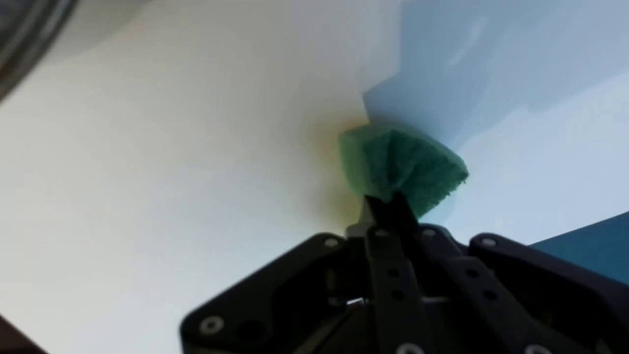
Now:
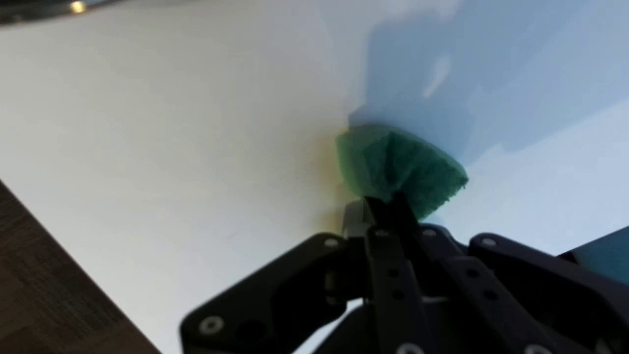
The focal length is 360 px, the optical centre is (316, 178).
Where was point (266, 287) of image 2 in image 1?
on the gripper
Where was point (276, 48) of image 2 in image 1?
[136, 95]
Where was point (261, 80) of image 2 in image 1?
[123, 122]
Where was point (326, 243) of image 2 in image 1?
on the gripper
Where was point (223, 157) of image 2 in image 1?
[90, 185]
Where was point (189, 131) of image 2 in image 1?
[54, 161]
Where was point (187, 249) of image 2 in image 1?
[59, 261]
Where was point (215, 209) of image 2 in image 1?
[85, 229]
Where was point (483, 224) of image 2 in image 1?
hidden
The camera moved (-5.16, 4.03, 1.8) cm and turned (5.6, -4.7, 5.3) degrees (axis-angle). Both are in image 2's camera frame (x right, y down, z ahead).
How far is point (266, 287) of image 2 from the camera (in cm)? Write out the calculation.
Same point in image 1: it moves with the camera, so can't triangulate
Estimated depth ≈ 9.8 cm
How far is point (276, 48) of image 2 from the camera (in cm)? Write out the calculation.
Same point in image 1: (136, 95)
Lens distortion: small
Without the rotation = (136, 95) rotated by (-5.6, 4.7, -5.3) degrees = (169, 148)
Shift in x = 169 - 276 = -107 px
Pixels from centre = 169 - 316 = -147 px
Depth = (focal length · move right - pixels from centre · move ahead) / shift = (360 · (-5.16) - (-147) · 1.8) / (-107) = (-1857.6 - (-264.6)) / (-107) = -1593 / (-107) = 14.9 cm
